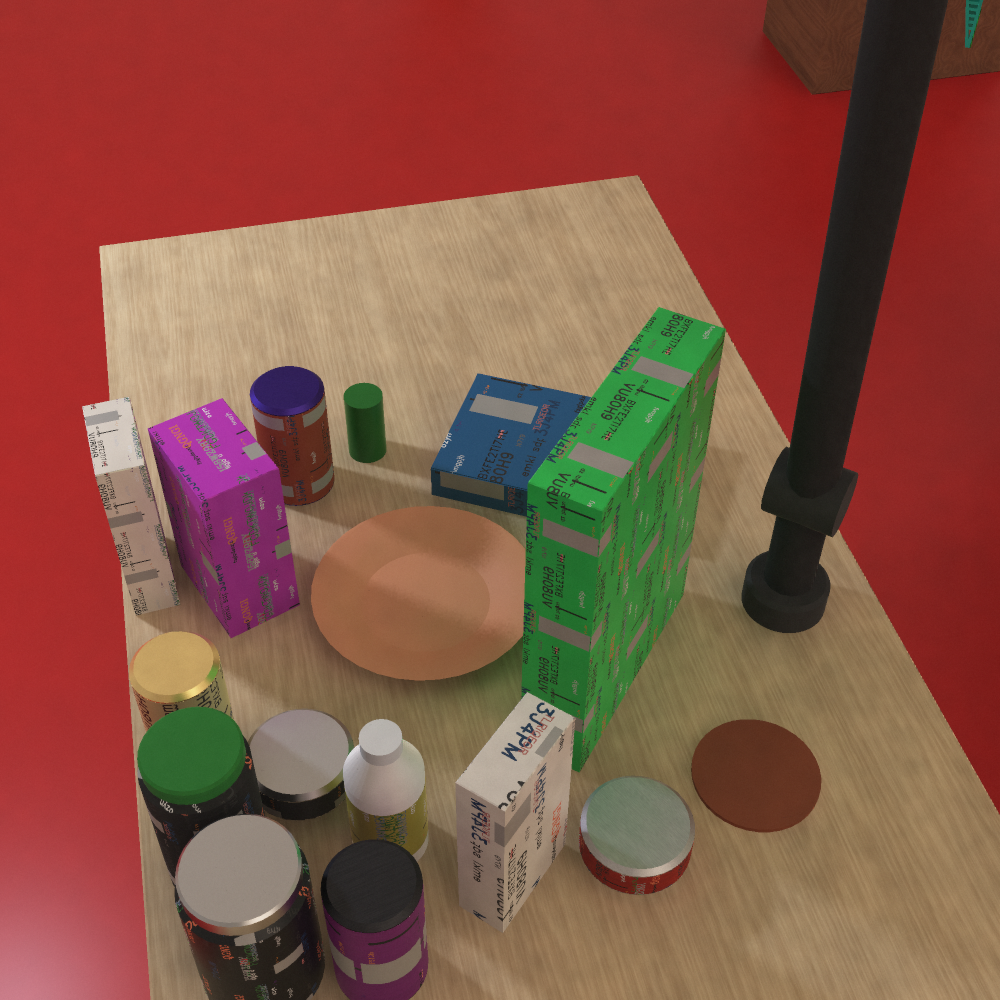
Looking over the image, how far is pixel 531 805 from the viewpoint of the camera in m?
0.913

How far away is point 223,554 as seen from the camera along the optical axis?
1.101 m

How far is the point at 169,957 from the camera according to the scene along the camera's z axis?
97.2 centimetres

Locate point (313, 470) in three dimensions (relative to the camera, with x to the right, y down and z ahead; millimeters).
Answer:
(-171, -27, 1252)

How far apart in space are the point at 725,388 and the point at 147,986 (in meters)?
1.003

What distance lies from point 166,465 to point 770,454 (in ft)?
1.909

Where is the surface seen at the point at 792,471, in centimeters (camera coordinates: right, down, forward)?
(22.8, -2.2, 106.7)

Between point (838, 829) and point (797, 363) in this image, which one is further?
point (797, 363)

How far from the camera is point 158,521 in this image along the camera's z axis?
3.673 ft

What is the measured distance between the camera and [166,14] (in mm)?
3401

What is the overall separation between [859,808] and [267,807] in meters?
0.457

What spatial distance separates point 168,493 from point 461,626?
272mm

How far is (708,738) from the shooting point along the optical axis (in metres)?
1.100

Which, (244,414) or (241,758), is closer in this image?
(241,758)

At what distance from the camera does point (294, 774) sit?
1.038 meters

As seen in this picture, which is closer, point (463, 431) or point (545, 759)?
point (545, 759)

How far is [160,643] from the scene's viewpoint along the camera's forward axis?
1014 millimetres
